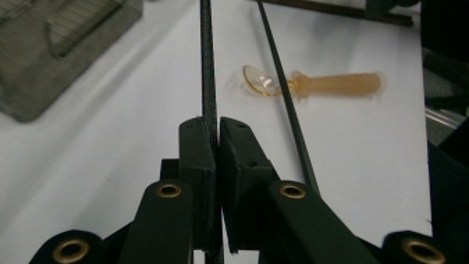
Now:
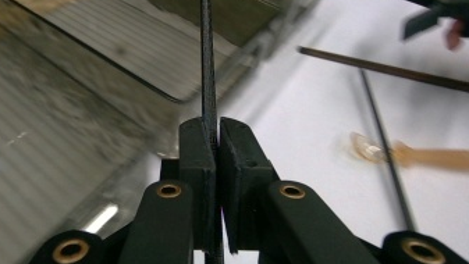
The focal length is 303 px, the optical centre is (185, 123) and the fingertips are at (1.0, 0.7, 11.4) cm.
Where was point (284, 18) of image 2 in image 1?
out of view
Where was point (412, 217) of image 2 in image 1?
[307, 149]
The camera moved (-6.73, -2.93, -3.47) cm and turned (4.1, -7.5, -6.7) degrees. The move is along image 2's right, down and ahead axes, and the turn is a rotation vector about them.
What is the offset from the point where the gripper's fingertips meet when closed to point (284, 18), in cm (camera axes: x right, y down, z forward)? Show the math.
In image 1: out of view, so can't triangulate
Estimated depth ≈ 30.2 cm
Right of the camera = (x - centre x) * depth / focal length = (284 - 185) * 30.2 / 303 = 9.9 cm
Down from the camera = (y - centre y) * depth / focal length = (18 - 123) * 30.2 / 303 = -10.5 cm
From the fingertips = (right, down, depth) - fingertips = (9.9, -10.5, 30.2) - (1.0, 0.7, 11.4) = (8.9, -11.2, 18.8) cm
Between the fingers? no
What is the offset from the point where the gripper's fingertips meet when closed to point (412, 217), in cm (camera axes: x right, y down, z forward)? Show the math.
In image 1: (307, 149)
Lens distortion: small
With the camera's turn undone = (307, 149) rotated by (-4.1, 7.5, 6.7) degrees = (352, 191)
Disparity in x = 352 - 412 = -60 px
Pixels from centre = 352 - 185 = 167 px
Depth = (focal length * move right - pixels from centre * move ahead) / disparity = (303 * (-6.73) - 167 * (-3.47)) / (-60) = (-2039.19 - (-579.49)) / (-60) = -1459.7 / (-60) = 24.3 cm
Right of the camera ≈ 18.4 cm
Down from the camera ≈ 7.7 cm
From the fingertips = (right, down, depth) - fingertips = (18.4, 7.7, 24.3) - (1.0, 0.7, 11.4) = (17.4, 7.0, 12.9) cm
Between the fingers? no
